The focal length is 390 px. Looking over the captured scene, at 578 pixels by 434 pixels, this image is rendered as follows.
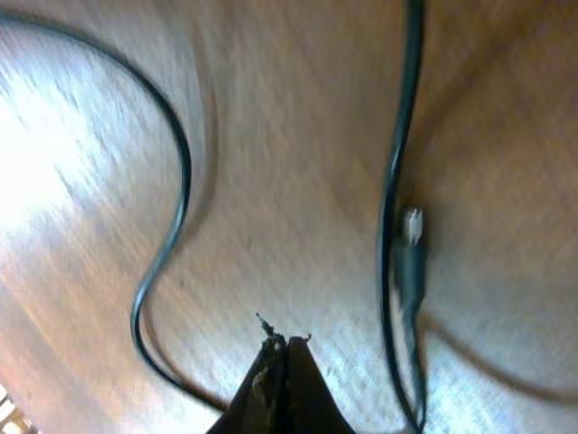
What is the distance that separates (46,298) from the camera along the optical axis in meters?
0.187

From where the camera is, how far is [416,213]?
9.7 cm

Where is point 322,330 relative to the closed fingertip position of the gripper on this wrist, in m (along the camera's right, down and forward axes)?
(0.011, 0.003, 0.032)

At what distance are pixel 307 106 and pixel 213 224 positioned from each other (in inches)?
1.99

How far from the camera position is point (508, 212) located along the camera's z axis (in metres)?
0.090

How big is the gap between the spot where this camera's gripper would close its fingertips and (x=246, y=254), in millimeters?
41

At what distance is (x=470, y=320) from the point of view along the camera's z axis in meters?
0.105

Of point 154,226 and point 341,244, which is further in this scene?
point 154,226

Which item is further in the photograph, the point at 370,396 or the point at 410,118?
the point at 370,396

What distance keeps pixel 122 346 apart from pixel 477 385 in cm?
14.7

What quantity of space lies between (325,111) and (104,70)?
7.1 cm

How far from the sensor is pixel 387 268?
108mm

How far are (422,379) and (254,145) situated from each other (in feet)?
0.284

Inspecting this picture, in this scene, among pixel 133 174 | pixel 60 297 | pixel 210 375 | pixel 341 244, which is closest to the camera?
pixel 341 244

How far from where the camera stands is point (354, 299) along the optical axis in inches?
4.61

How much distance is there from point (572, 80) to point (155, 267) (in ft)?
0.441

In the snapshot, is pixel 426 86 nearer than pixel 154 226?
Yes

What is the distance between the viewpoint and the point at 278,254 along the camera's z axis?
0.398ft

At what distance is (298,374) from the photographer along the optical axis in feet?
0.236

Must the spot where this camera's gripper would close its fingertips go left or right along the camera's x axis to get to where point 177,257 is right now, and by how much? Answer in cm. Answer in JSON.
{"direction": "left", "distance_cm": 4.0}

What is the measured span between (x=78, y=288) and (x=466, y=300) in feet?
0.514

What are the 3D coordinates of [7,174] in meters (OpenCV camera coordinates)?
(-0.114, -0.017, 0.159)

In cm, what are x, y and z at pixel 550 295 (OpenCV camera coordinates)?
(6.4, 1.9, 9.4)

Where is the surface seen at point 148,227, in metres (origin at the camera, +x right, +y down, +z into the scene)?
(-0.050, 0.004, 0.139)

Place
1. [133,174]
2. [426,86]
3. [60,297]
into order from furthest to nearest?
1. [60,297]
2. [133,174]
3. [426,86]

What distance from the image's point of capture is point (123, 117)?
12.3 cm

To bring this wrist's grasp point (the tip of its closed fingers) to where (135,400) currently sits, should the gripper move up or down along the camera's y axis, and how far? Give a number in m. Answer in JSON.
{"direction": "down", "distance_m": 0.058}
